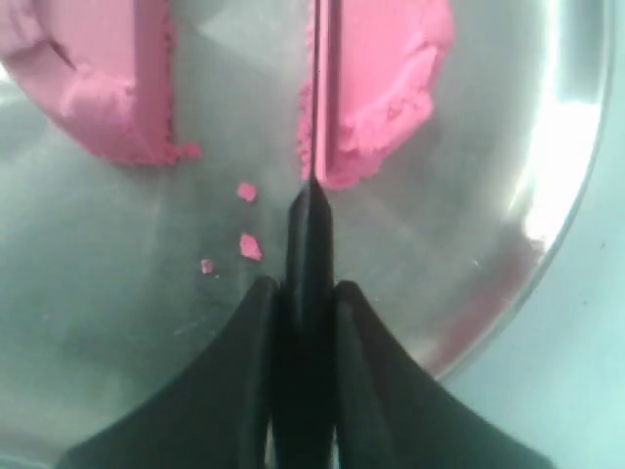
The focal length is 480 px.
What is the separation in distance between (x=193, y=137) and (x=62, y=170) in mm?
39

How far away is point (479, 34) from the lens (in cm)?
16.4

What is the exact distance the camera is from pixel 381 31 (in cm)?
12.5

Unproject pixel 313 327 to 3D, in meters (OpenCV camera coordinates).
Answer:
(0.000, 0.026, 0.108)

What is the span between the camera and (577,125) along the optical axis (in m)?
0.165

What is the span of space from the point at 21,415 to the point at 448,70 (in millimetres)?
166

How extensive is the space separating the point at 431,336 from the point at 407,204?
4.2 cm

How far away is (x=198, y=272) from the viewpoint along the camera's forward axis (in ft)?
0.477

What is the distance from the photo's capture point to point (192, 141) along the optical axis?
0.149 m

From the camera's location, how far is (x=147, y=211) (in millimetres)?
145

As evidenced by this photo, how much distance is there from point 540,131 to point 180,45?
12.2 centimetres

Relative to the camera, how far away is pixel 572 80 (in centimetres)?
16.6

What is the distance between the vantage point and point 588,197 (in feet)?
0.547

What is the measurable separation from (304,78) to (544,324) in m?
0.114

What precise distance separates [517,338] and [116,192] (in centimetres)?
13.6

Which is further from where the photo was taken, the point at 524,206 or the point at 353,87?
the point at 524,206

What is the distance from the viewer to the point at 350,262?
152 millimetres

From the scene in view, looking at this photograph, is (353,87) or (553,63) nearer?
(353,87)

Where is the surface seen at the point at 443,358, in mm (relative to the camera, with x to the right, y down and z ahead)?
(42, 46, 153)

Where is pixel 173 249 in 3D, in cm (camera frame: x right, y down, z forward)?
(-4.2, 1.1, 14.5)
